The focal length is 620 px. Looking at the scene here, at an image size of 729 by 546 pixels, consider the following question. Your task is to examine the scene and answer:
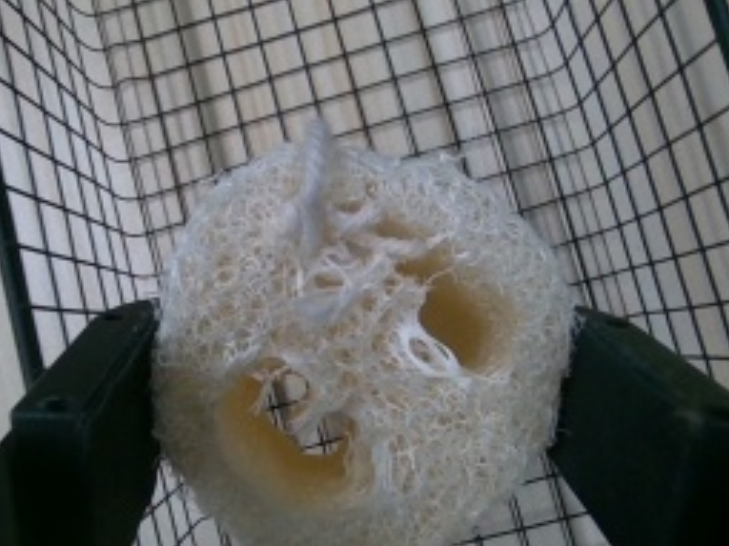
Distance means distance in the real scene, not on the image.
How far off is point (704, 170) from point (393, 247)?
157 millimetres

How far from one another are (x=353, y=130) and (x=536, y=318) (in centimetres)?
13.0

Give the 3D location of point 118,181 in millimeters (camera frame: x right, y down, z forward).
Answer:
(-82, -31, 201)

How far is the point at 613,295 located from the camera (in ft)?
0.650

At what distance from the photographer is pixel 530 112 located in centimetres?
20.3

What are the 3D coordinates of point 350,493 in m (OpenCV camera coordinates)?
(-0.002, 0.029, 0.081)

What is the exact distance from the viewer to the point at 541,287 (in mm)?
87

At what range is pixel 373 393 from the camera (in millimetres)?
81

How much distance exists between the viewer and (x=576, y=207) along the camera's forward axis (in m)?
0.200

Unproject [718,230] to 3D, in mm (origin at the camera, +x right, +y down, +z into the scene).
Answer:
(106, -13, 201)

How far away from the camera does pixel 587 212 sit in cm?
20.0

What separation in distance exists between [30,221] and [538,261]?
0.178 m

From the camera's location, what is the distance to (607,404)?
0.083 metres

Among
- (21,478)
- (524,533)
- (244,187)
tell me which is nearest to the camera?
(21,478)

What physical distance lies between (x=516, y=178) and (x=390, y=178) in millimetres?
125

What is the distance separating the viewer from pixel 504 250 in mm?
86

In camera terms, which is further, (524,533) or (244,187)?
(524,533)

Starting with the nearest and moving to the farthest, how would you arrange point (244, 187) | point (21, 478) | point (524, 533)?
point (21, 478), point (244, 187), point (524, 533)

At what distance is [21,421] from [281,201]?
0.136 feet

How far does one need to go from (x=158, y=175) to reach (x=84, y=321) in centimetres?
5.5

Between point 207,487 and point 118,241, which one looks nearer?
point 207,487

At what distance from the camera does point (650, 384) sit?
75 millimetres

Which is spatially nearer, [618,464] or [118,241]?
[618,464]
